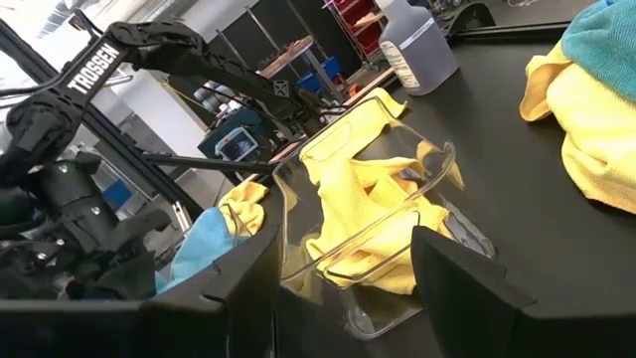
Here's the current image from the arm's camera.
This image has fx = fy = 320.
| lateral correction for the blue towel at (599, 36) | Right |
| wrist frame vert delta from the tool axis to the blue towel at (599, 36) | 0.08m up |
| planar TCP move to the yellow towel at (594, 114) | 0.22m right and 0.01m up |
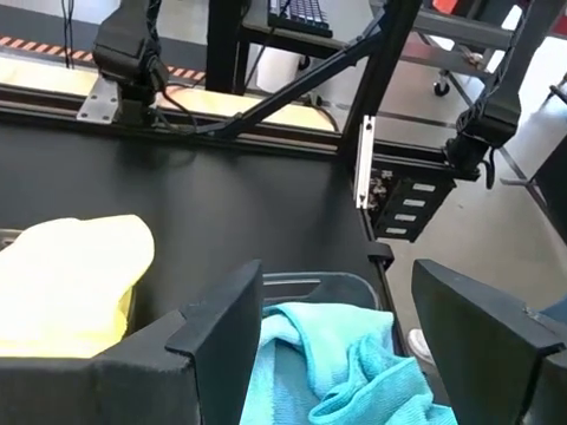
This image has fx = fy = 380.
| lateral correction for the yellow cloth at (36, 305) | Left |
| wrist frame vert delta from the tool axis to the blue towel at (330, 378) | 0.16m down |
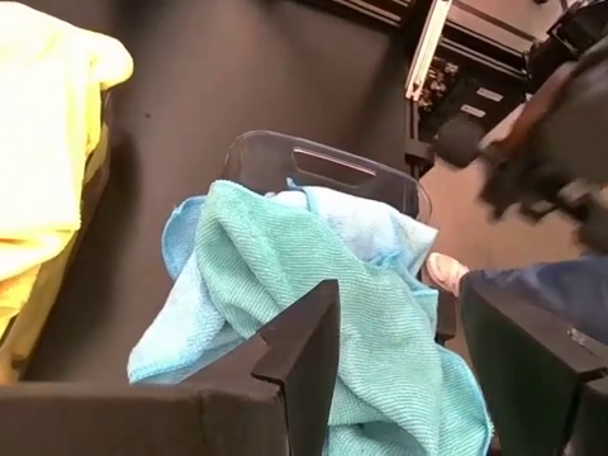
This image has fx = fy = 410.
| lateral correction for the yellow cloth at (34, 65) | Left |
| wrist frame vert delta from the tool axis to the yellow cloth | 0.07m up |
